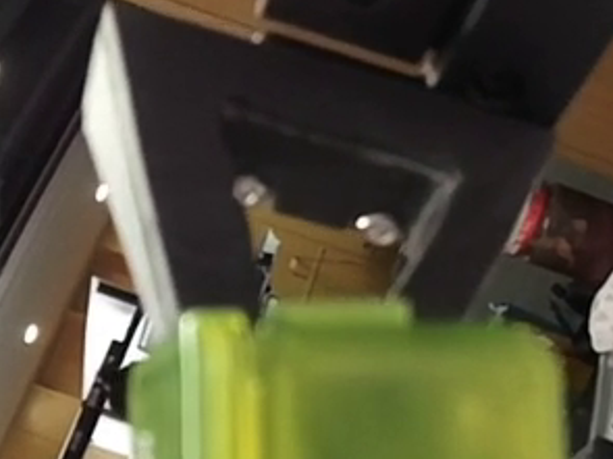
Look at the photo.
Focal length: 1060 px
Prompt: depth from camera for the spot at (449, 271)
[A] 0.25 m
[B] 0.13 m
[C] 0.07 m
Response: B

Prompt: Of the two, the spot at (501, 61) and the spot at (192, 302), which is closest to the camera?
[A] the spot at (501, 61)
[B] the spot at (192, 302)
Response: B

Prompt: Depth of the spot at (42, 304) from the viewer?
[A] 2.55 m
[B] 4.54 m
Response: B

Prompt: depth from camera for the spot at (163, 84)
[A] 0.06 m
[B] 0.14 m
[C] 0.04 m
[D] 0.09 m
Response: B

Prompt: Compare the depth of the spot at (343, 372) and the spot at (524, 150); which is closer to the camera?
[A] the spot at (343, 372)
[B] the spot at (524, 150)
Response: A

